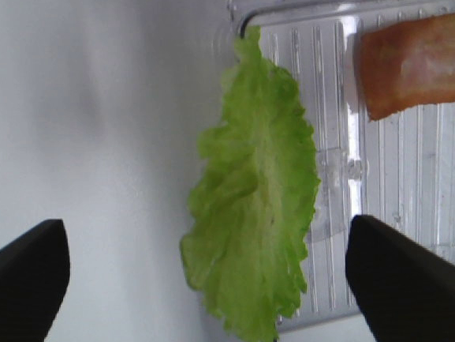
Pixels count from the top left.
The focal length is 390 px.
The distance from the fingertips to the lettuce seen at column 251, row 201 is 0.9 inches.
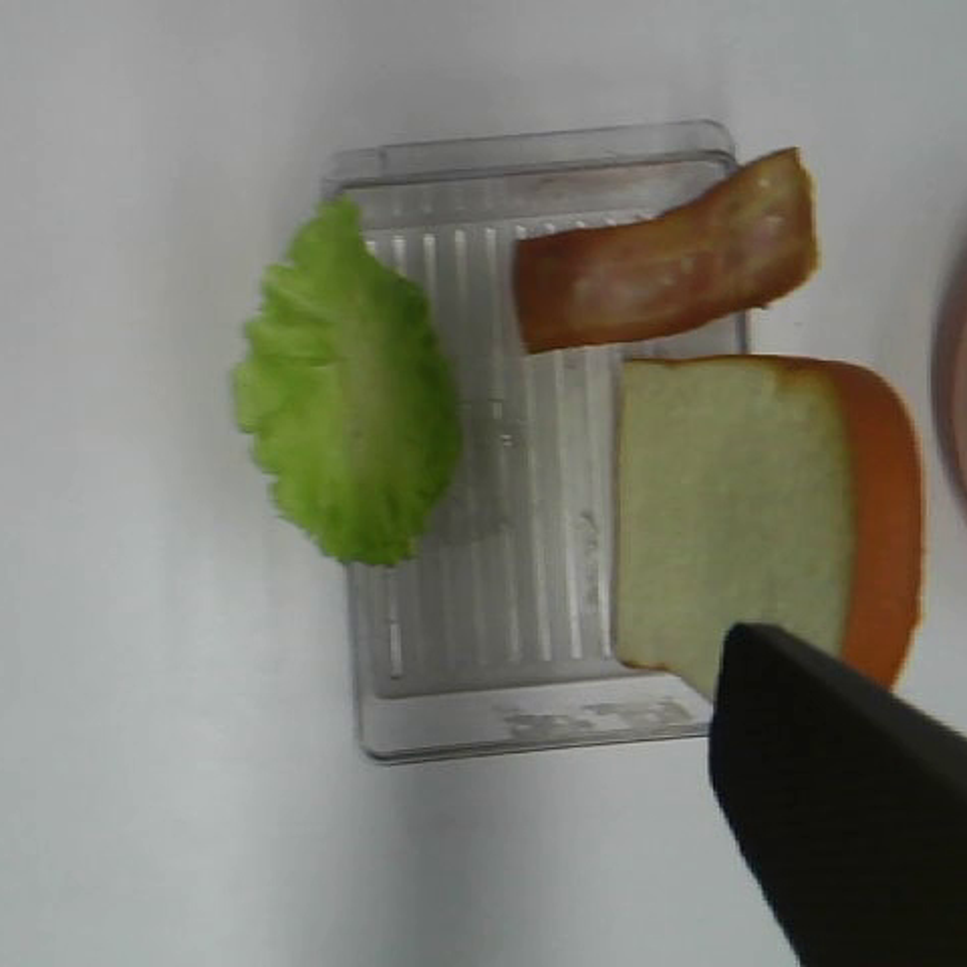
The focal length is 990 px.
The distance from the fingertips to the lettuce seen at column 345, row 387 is 7.7 inches.
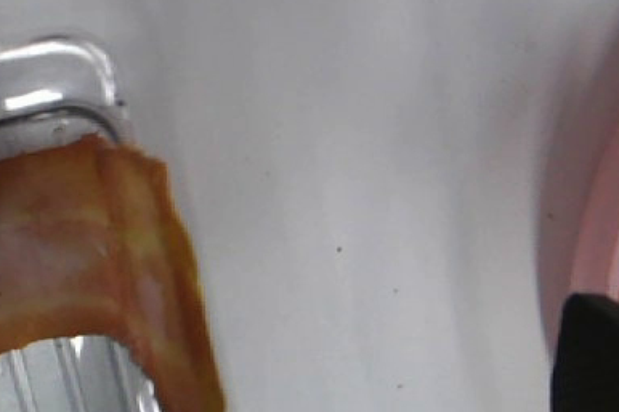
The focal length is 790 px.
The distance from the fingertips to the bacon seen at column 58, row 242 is 2.7 inches.
